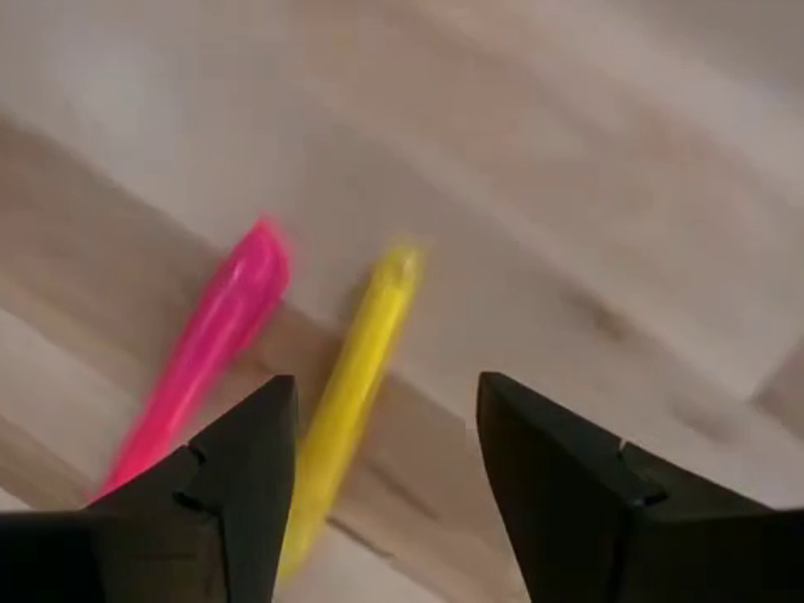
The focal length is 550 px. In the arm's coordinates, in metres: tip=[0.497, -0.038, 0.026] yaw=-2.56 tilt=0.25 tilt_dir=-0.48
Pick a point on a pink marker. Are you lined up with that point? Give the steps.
Pink marker: pixel (243, 292)
Where the gripper would land: (395, 362)
Error right in the picture ≈ -0.036 m
Error up in the picture ≈ 0.018 m
Picture right, in the arm's axes = (cos(yaw), sin(yaw)) = (cos(-2.56), sin(-2.56)) = (-0.836, -0.549)
Picture up, in the arm's axes = (-sin(yaw), cos(yaw)) = (0.549, -0.836)
Move = error right · picture right + error up · picture up = -0.036 · (-0.836, -0.549) + 0.018 · (0.549, -0.836) = (0.040, 0.005) m
Target = tip + move = (0.497, -0.038) + (0.040, 0.005) = (0.537, -0.033) m
Distance to move = √(0.040² + 0.005²) = 0.040 m
Lined up (within 0.02 m)? 0.040 ≥ 0.02, so no
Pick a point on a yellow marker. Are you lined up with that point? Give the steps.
Yellow marker: pixel (337, 427)
Where the gripper would land: (395, 362)
Error right in the picture ≈ -0.013 m
Error up in the picture ≈ -0.015 m
Picture right, in the arm's axes = (cos(yaw), sin(yaw)) = (cos(-2.56), sin(-2.56)) = (-0.836, -0.549)
Picture up, in the arm's axes = (-sin(yaw), cos(yaw)) = (0.549, -0.836)
Move = error right · picture right + error up · picture up = -0.013 · (-0.836, -0.549) + (-0.015) · (0.549, -0.836) = (0.003, 0.020) m
Target = tip + move = (0.497, -0.038) + (0.003, 0.020) = (0.500, -0.018) m
Distance to move = √(0.003² + 0.020²) = 0.02022 m
Lined up (within 0.02 m)? 0.02022 ≥ 0.02, so no
